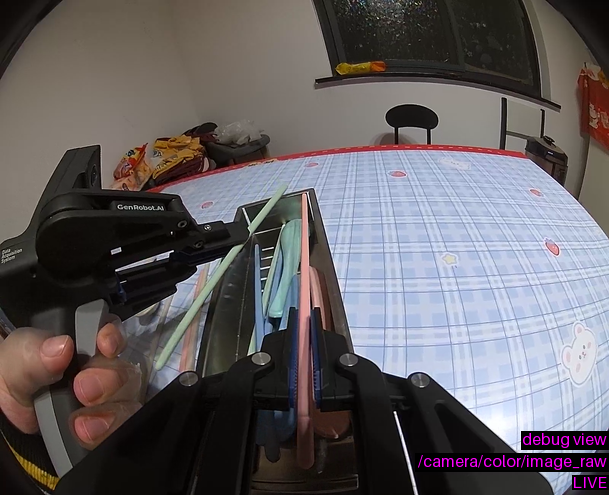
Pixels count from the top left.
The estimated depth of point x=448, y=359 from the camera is 12.8 cm.
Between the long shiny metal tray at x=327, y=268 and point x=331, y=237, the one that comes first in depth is the long shiny metal tray at x=327, y=268.
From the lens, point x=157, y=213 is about 9.5 cm away.
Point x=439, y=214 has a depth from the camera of 25.0 cm.
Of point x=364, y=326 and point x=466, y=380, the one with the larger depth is point x=364, y=326.
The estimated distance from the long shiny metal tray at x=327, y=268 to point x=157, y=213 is 12.0 cm.
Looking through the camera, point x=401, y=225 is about 24.8 cm away.
